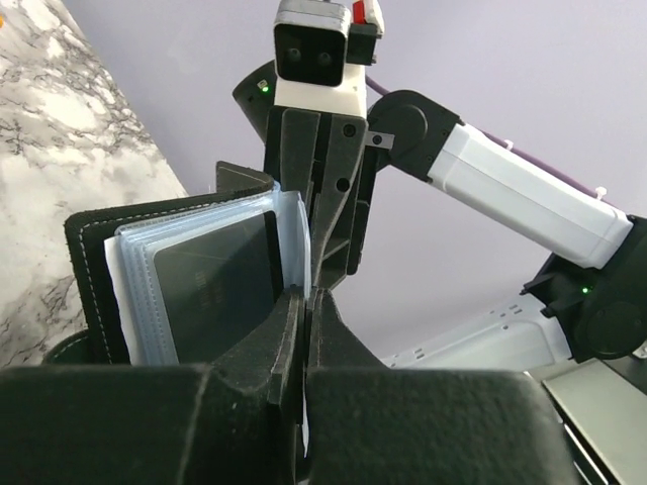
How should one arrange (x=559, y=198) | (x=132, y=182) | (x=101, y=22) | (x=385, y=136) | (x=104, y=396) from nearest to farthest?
(x=104, y=396), (x=385, y=136), (x=559, y=198), (x=132, y=182), (x=101, y=22)

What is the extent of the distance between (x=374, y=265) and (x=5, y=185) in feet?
1.698

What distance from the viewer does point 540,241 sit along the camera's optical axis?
0.352 m

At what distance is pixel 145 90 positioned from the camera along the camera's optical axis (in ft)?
1.819

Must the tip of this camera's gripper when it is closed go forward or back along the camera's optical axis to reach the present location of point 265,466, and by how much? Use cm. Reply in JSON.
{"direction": "back", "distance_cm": 8.8}

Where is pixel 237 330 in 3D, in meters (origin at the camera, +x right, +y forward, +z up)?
(-0.034, 0.150, -0.032)

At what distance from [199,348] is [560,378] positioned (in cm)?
326.1

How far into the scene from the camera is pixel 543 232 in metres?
0.344

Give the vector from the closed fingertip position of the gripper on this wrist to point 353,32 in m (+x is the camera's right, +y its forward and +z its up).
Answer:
(0.021, 0.070, 0.138)

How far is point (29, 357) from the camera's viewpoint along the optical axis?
243 mm

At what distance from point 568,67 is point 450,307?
41.8 cm

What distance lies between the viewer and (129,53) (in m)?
0.535

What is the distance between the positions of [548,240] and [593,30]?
384mm

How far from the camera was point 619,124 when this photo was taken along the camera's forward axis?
0.582 metres

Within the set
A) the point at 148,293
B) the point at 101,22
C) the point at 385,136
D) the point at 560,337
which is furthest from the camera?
the point at 101,22

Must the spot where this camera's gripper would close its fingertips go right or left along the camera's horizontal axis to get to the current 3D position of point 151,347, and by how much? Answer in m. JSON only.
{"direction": "left", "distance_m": 0.051}

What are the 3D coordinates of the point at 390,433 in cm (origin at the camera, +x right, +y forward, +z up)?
(0.5, 3.0, -1.4)

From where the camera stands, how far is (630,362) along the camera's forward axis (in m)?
0.713

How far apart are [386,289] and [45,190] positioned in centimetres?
52.6

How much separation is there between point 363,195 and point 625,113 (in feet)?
1.768

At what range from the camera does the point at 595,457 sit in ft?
7.807

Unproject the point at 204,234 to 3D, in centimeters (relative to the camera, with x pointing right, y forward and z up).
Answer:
(-4.3, 13.9, 0.4)

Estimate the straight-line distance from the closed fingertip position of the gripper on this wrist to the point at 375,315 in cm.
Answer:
59.3

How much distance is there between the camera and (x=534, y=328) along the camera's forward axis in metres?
0.361

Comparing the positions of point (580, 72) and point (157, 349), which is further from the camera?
point (580, 72)

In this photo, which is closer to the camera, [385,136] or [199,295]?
[199,295]

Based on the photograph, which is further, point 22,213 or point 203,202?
point 22,213
